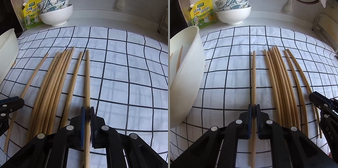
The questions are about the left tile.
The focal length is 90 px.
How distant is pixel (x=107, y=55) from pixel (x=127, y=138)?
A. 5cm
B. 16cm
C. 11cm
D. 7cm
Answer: B
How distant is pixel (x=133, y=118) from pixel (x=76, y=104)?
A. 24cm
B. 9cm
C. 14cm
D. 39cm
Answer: B
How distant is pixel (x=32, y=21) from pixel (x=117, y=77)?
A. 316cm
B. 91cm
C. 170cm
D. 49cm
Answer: D
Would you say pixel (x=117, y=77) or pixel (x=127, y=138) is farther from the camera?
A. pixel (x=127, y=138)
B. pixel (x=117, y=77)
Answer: B
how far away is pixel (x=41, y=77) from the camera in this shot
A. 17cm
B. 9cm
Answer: A
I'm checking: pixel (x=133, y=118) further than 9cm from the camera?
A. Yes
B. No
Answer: A
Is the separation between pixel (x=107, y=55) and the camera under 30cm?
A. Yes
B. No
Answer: A
